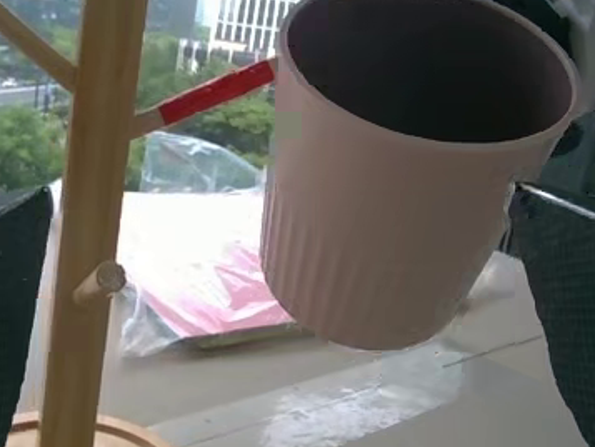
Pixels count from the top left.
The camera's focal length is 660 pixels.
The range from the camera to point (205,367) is 43.1 cm.
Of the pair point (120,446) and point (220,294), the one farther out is point (220,294).
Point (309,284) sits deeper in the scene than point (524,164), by 4.2 cm.
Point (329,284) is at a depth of 20.6 cm.
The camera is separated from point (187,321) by 46.6 cm.
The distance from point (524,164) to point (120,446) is 23.7 cm.
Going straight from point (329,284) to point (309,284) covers 0.9 cm.
